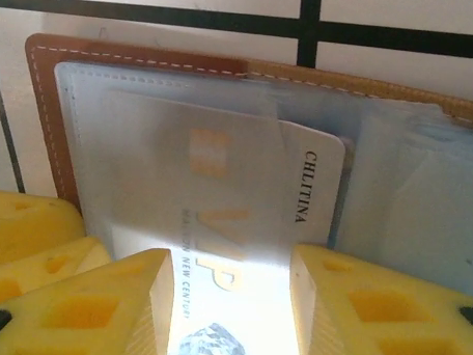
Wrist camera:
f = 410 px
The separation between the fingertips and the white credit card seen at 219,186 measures 1.9 centimetres.
